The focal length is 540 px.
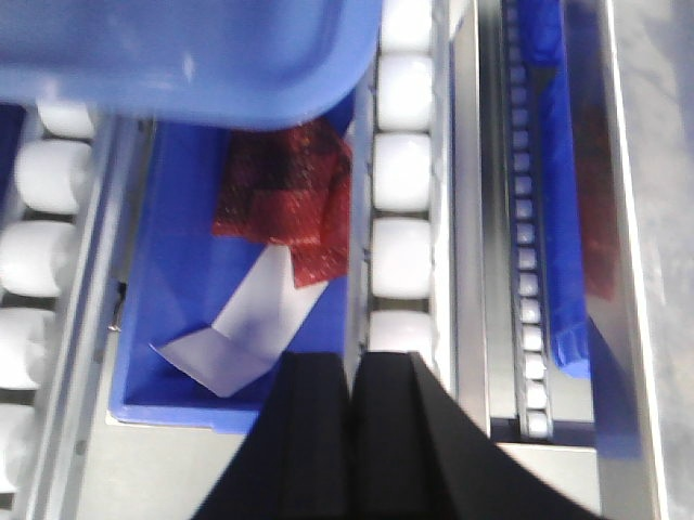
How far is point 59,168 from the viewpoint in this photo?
0.743 ft

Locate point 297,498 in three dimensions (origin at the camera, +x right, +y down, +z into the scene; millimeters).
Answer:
(-6, 33, 69)

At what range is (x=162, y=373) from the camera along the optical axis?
2.020ft

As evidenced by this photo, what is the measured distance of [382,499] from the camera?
0.238ft

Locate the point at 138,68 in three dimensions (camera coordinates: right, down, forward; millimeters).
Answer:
(-65, -55, 170)

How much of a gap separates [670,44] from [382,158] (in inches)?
4.58

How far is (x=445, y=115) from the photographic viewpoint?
220 millimetres

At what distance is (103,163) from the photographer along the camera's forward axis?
236 millimetres

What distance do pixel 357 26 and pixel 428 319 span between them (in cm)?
11.2

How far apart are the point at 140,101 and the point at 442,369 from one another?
143 millimetres

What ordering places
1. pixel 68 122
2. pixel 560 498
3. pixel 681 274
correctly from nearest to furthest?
pixel 560 498
pixel 681 274
pixel 68 122

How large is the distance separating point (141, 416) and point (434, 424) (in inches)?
21.25

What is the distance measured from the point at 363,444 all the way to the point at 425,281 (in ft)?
0.443

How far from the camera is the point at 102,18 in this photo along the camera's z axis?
183mm

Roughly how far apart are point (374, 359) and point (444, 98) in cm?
14.7

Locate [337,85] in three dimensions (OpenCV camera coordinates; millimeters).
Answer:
(-2, -48, 163)

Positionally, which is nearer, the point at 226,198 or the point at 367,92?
the point at 367,92

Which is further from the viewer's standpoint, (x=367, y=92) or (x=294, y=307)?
(x=294, y=307)

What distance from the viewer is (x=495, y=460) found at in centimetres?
7.4

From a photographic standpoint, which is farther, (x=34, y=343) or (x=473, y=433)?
(x=34, y=343)

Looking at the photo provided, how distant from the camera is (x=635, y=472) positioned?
0.544 ft

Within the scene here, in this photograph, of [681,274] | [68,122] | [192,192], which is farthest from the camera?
[192,192]

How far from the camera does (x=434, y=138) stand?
0.220 metres
